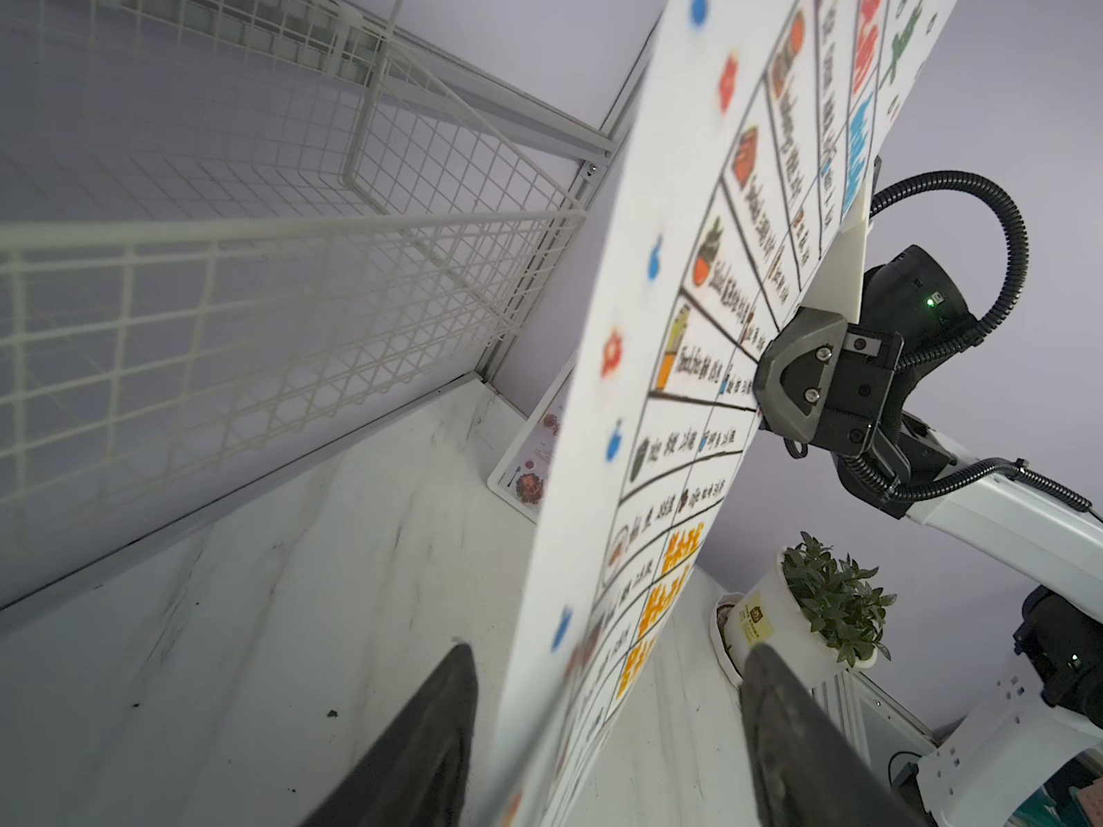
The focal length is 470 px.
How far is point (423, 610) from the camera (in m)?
0.454
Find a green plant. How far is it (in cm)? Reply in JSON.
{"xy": [843, 607], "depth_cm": 57.5}
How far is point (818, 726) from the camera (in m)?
0.071
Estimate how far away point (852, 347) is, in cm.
25.8
